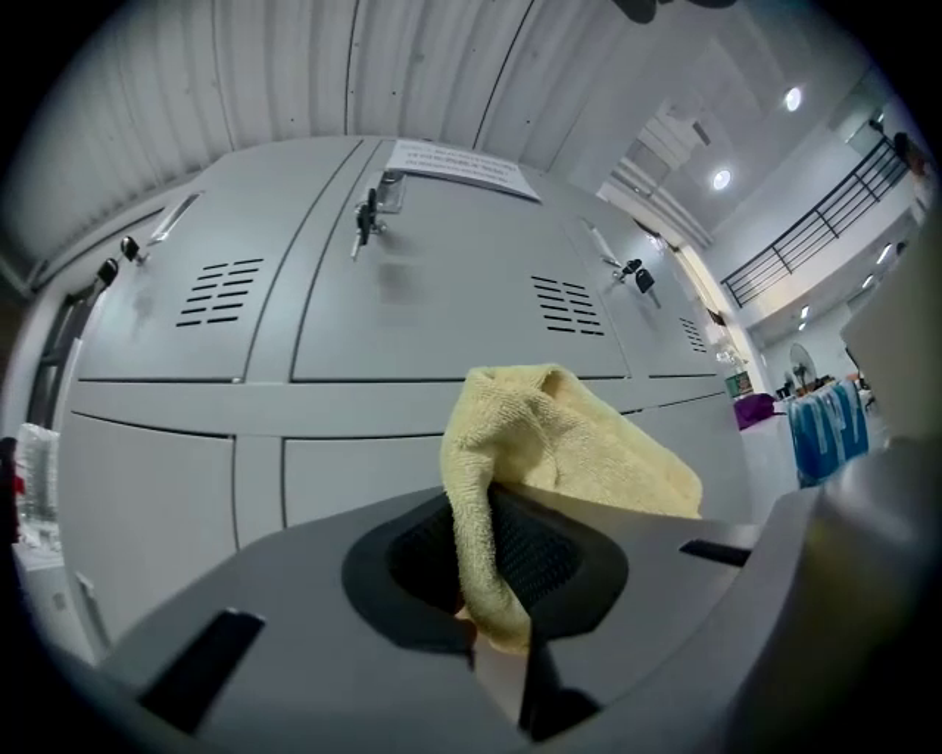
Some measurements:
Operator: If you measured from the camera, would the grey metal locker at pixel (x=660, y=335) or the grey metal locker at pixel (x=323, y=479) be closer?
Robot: The grey metal locker at pixel (x=323, y=479)
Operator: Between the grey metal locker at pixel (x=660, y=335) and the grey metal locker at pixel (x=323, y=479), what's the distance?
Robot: ~353 millimeters
